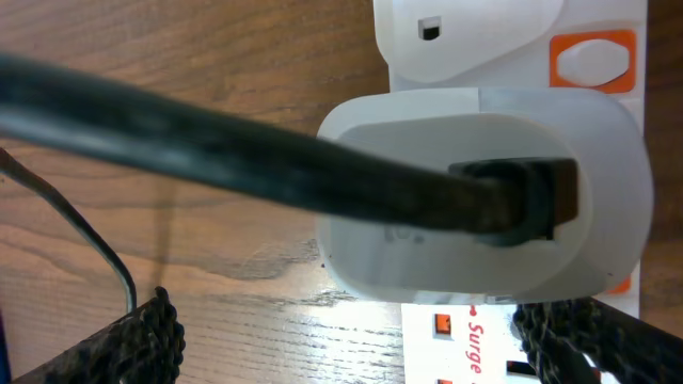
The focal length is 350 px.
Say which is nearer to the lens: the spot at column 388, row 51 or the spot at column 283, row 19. spot at column 388, row 51
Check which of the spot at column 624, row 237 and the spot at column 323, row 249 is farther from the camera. spot at column 323, row 249
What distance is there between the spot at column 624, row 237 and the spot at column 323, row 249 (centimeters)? 6.0
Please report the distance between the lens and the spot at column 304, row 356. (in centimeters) 15.8
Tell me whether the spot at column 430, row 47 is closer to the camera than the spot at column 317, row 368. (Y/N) Y
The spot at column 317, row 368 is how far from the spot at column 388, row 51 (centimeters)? 13.5
